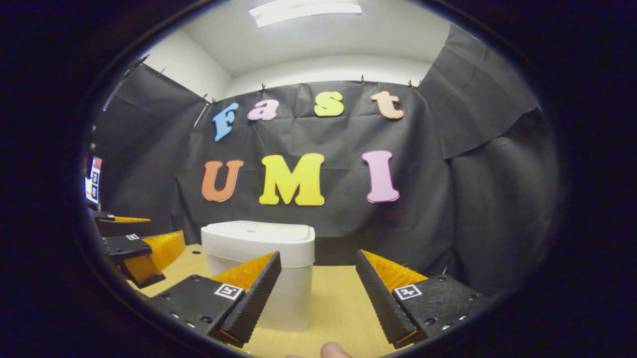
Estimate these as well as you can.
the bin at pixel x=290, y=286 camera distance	19.2 cm
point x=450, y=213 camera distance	63.2 cm
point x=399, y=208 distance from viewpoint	71.4 cm
